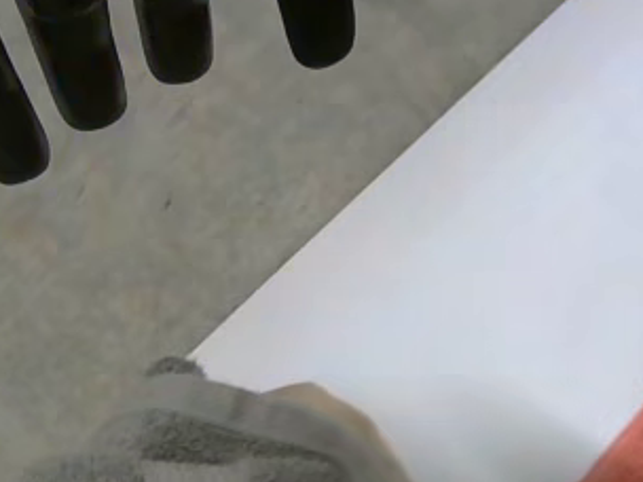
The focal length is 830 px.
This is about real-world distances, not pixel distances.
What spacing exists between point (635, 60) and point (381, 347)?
23.2 cm

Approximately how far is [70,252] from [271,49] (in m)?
0.220

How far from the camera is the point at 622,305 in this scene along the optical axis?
0.319m

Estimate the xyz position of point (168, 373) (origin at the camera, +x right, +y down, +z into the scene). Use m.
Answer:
(-0.065, 0.056, 0.350)

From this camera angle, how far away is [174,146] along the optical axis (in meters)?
0.655

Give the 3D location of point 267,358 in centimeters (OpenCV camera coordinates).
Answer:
(-3.5, 7.7, 53.9)

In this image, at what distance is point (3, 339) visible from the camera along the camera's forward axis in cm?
64.4

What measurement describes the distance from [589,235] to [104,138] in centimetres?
39.5

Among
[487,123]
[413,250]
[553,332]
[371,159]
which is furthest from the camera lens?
[371,159]

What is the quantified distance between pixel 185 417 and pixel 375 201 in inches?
13.55

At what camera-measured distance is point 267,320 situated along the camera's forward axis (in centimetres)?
60.5

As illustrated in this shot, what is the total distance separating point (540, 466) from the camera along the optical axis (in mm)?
280

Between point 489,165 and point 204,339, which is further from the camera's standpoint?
point 204,339

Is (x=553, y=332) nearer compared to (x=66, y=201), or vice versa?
(x=553, y=332)

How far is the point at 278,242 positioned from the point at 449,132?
0.162m

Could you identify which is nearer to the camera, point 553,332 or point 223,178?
point 553,332

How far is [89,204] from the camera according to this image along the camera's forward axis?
0.645 m

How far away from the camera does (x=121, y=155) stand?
64.6 cm

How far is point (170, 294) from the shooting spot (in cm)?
67.2

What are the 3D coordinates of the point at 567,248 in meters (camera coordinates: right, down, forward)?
(0.112, 0.004, 0.380)

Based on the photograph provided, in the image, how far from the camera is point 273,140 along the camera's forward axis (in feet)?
2.211

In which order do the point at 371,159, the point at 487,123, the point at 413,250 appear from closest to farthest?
the point at 413,250 → the point at 487,123 → the point at 371,159

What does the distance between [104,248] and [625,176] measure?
406 mm
